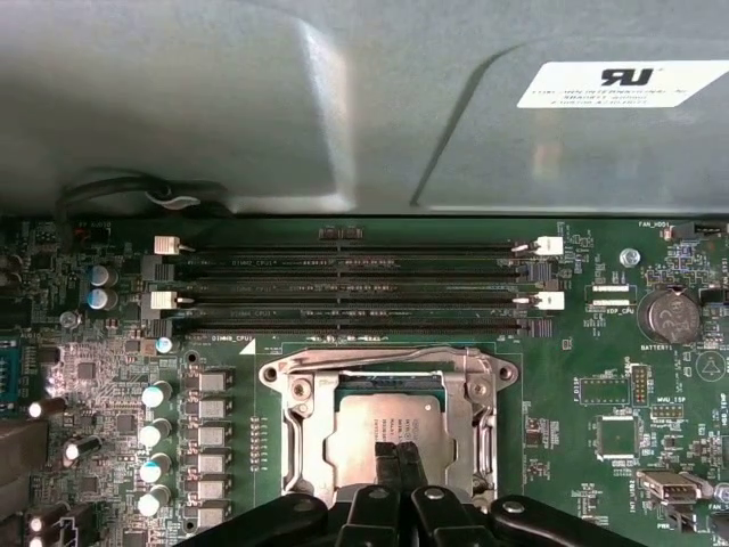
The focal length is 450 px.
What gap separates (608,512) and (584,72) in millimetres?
176

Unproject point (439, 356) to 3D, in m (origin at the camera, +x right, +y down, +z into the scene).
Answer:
(0.030, 0.030, 0.178)

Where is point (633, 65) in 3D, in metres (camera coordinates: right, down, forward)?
(0.043, -0.034, 0.071)

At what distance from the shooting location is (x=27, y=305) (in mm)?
181

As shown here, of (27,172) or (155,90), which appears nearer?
(155,90)

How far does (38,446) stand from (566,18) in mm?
216

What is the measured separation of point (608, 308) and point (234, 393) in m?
0.156

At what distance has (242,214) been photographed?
18.6 centimetres

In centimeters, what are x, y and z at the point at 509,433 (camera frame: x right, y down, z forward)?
(5.9, 6.2, 18.0)

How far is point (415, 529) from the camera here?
0.338ft

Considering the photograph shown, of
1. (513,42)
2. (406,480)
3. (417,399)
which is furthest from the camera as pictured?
(417,399)

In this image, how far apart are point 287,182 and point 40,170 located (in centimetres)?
7.4

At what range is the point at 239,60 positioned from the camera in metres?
0.078

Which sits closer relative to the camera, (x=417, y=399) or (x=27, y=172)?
(x=27, y=172)

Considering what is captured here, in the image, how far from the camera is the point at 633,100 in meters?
0.084

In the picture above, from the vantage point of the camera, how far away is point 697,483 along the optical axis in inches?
6.60

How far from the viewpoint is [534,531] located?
9.7cm

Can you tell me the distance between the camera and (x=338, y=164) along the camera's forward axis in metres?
0.130

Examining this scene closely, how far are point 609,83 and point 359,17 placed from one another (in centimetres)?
4.6

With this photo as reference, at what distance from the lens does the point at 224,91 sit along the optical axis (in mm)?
90

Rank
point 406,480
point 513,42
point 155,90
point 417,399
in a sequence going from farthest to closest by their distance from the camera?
point 417,399, point 406,480, point 155,90, point 513,42

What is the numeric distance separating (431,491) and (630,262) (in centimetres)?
13.0

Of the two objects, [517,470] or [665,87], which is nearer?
[665,87]
